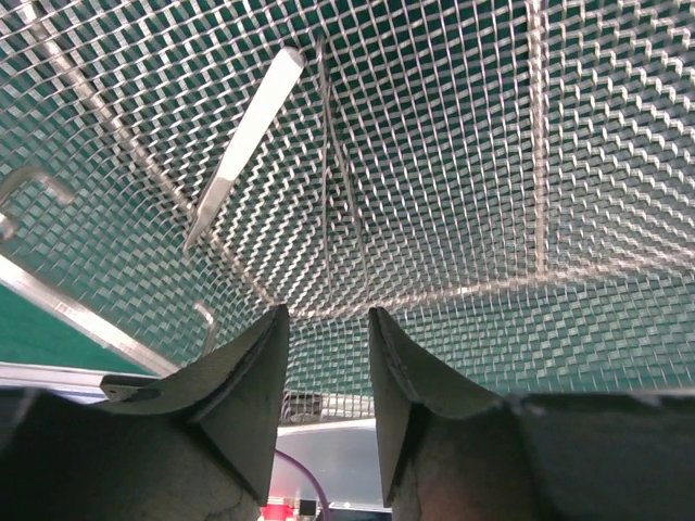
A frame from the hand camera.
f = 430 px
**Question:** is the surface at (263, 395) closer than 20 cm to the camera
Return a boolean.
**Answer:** True

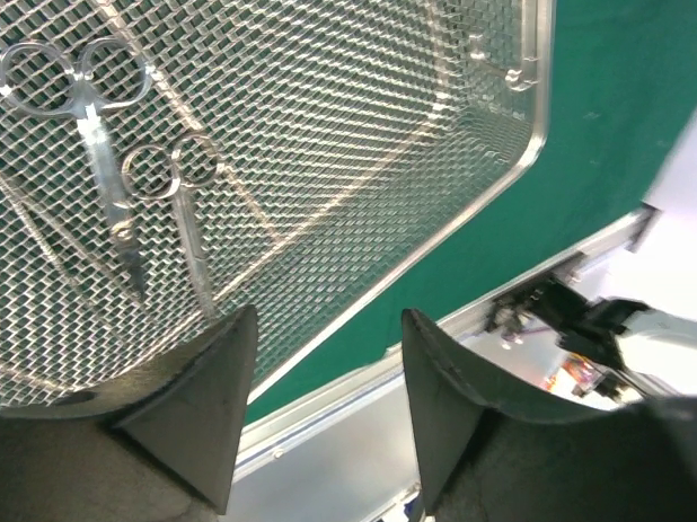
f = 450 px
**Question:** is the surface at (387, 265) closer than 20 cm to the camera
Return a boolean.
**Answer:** False

